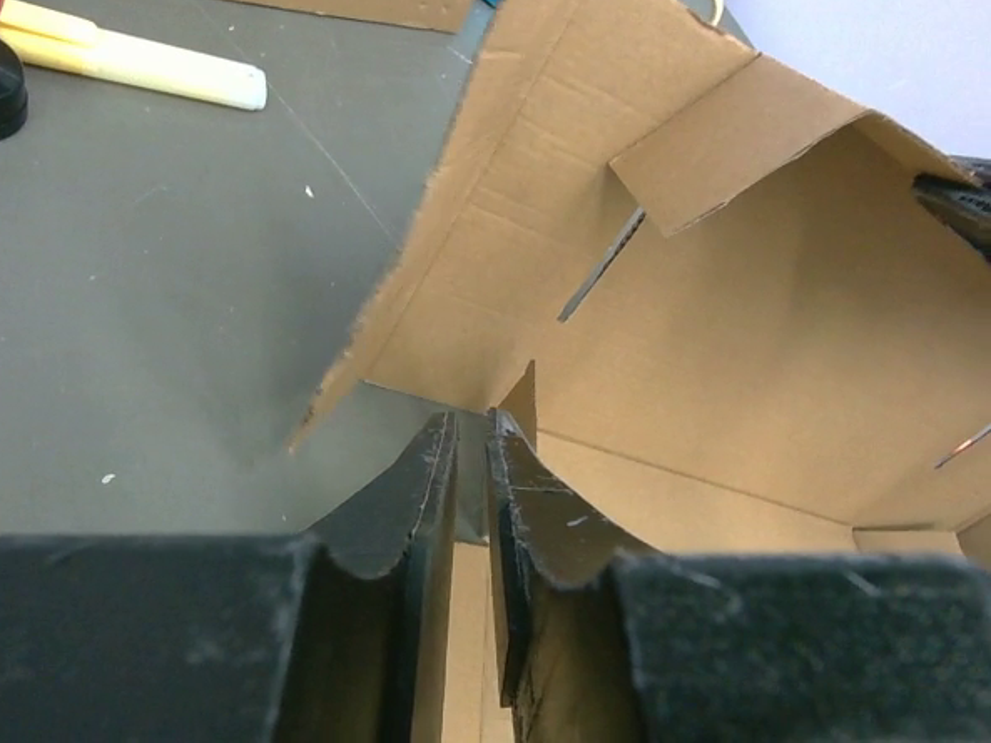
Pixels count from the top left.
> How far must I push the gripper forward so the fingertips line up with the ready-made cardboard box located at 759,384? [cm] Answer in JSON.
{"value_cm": 9.7}
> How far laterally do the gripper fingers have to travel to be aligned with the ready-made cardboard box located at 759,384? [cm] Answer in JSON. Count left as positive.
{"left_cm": -13.3}
